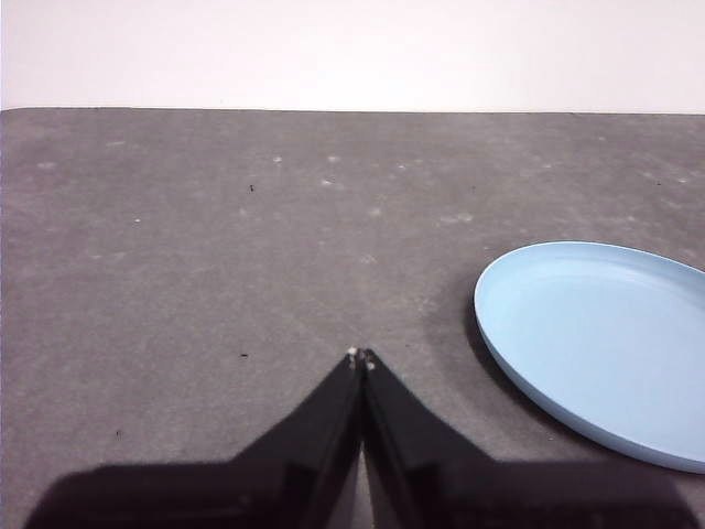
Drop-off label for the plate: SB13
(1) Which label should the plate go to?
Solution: The plate should go to SB13.
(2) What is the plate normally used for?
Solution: Serving or holding food
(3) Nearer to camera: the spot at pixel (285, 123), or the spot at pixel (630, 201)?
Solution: spot at pixel (630, 201)
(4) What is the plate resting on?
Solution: A speckled grey-brown surface
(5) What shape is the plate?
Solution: The plate is round, with a raised rim.
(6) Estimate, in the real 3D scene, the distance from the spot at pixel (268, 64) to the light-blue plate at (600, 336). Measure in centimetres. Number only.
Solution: 59.0
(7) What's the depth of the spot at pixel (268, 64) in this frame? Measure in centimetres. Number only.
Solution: 72.3
